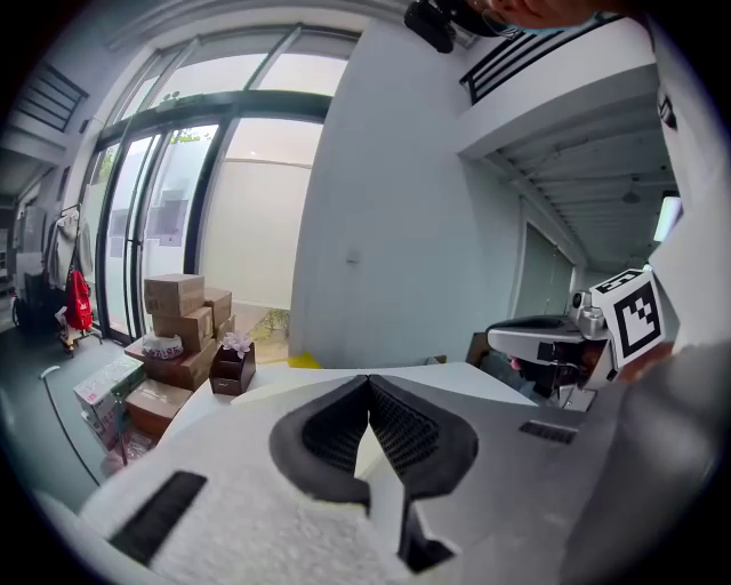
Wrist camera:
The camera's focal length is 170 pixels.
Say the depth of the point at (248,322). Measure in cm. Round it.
133cm
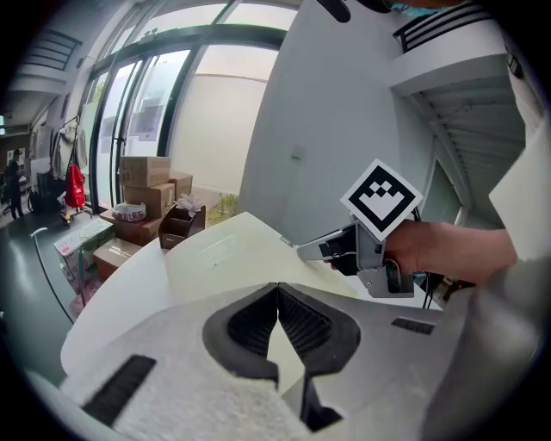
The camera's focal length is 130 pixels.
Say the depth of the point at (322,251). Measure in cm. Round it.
18cm
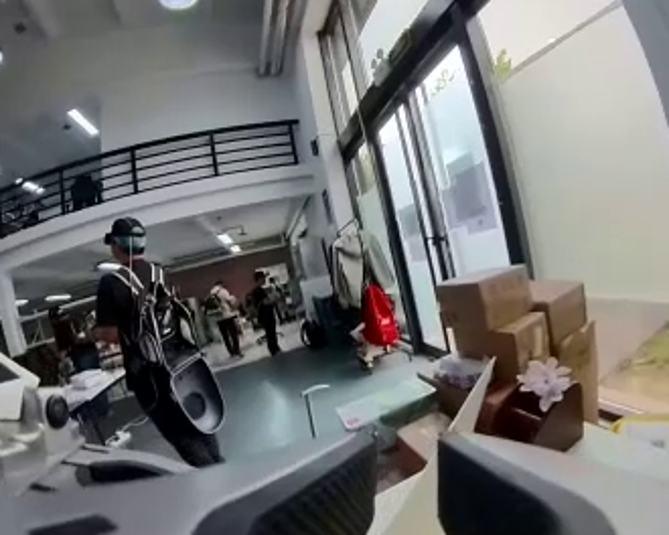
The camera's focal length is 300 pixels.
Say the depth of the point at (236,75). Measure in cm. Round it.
508cm
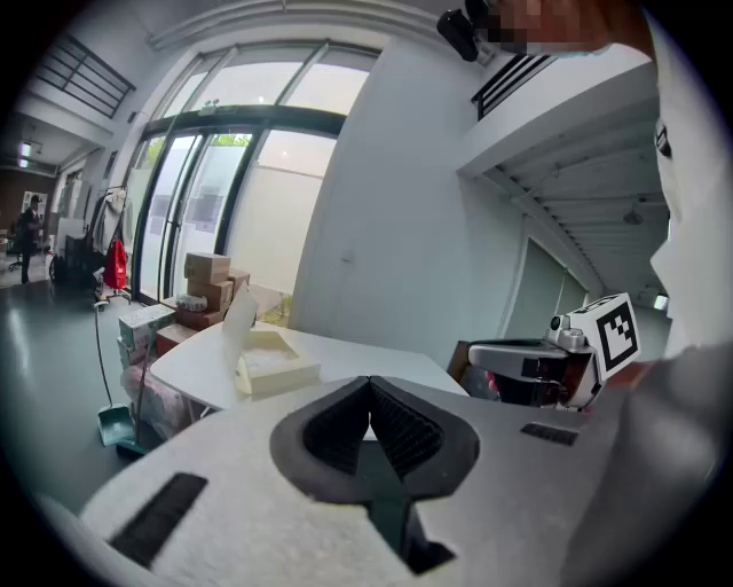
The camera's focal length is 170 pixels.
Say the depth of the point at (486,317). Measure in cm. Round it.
169cm
